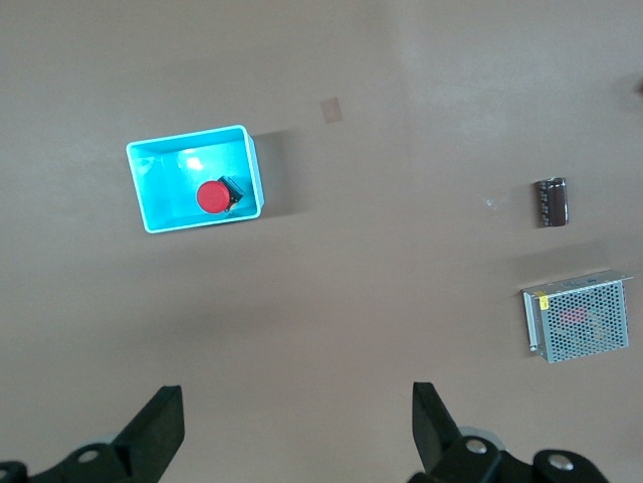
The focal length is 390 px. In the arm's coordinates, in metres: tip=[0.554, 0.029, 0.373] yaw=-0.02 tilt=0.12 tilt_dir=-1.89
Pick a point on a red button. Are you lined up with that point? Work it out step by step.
Red button: pixel (213, 195)
Where the gripper would land: (327, 234)
Error right in the picture ≈ -0.130 m
Error up in the picture ≈ 0.061 m
Picture right, in the arm's axes = (cos(yaw), sin(yaw)) = (cos(-0.02), sin(-0.02)) = (1.000, -0.020)
Picture up, in the arm's axes = (-sin(yaw), cos(yaw)) = (0.020, 1.000)
Move = error right × picture right + error up × picture up = -0.130 × (1.000, -0.020) + 0.061 × (0.020, 1.000) = (-0.129, 0.064) m
Target = tip + move = (0.554, 0.029) + (-0.129, 0.064) = (0.425, 0.093) m
Distance to move = √((-0.129)² + 0.064²) = 0.144 m
Lined up (within 0.02 m)? 0.144 ≥ 0.02, so no
